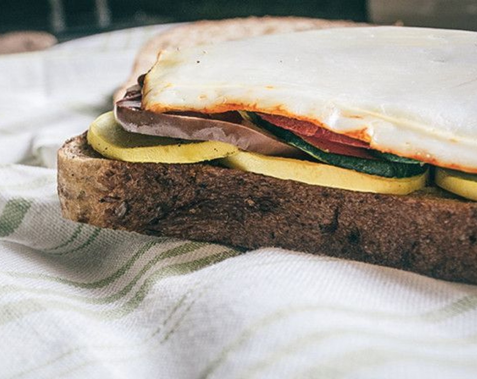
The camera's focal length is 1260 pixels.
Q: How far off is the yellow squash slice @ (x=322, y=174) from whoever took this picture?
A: 315 millimetres
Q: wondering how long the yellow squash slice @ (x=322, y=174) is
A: 51 millimetres
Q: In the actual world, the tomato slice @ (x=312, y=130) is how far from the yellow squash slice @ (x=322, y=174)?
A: 13 millimetres
